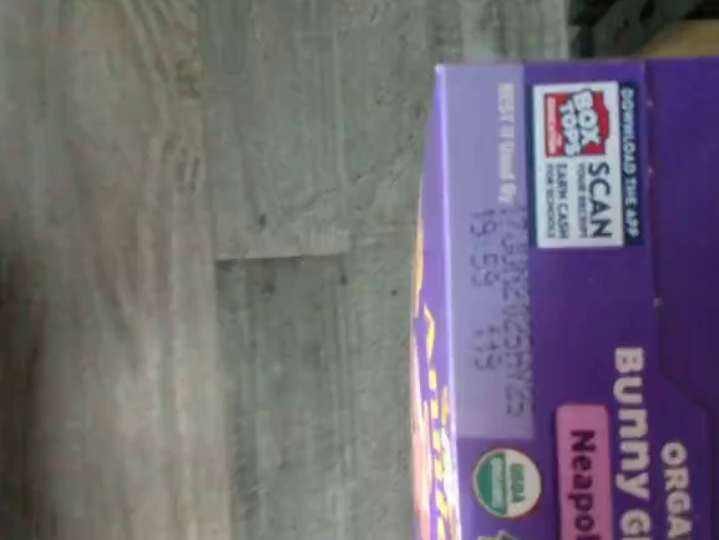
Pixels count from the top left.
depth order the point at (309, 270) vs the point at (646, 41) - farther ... The point at (309, 270)
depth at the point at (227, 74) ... 473 mm
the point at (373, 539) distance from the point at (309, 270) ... 174 mm
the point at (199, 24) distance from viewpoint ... 473 mm
